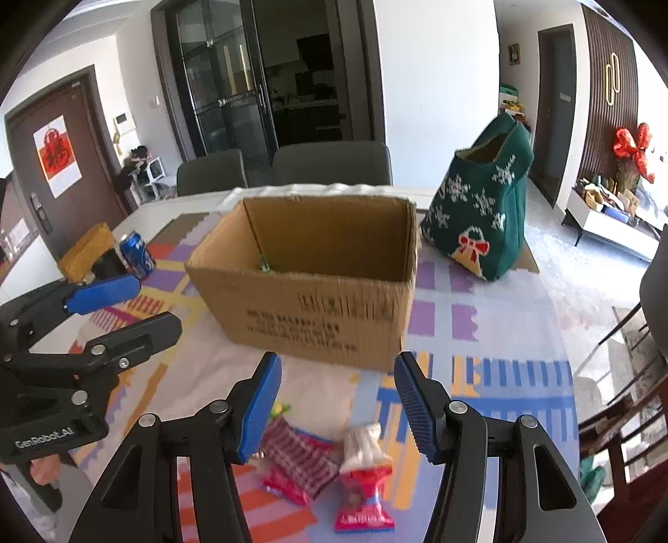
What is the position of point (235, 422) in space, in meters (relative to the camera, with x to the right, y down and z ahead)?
(-0.034, 0.044, 0.071)

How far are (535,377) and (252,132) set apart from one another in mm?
1885

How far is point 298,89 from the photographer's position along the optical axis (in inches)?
111.04

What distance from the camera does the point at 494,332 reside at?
306 millimetres

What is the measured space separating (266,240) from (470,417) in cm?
35.9

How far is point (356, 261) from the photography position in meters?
0.361

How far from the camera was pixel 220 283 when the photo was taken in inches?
9.30

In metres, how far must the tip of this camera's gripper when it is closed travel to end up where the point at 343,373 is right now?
0.181

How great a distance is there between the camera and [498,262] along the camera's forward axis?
32.5 centimetres

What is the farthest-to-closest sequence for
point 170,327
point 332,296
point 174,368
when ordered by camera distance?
point 174,368 > point 332,296 > point 170,327

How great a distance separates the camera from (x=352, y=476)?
0.192m

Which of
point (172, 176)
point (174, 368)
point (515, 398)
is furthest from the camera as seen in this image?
point (172, 176)

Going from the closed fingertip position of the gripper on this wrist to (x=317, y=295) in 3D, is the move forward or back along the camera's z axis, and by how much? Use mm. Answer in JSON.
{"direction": "forward", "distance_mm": 80}

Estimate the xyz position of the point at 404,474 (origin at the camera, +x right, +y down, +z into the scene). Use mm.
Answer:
(68, 189, 205)

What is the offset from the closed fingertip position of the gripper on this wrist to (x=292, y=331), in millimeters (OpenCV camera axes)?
(-48, 10, 136)

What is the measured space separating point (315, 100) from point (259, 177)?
191.9 cm

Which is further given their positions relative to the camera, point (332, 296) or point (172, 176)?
point (172, 176)

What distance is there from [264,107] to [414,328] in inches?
63.34

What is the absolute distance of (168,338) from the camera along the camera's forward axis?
10.4cm

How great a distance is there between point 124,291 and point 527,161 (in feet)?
1.515

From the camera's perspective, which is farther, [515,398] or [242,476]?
[515,398]

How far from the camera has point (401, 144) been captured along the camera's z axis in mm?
1187

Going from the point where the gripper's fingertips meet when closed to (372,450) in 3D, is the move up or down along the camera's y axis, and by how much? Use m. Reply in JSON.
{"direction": "down", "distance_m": 0.110}

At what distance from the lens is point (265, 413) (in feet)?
0.292

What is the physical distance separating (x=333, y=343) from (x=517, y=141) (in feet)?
1.205

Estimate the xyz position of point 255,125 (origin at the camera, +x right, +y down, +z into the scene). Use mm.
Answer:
(-549, -1086, 1407)
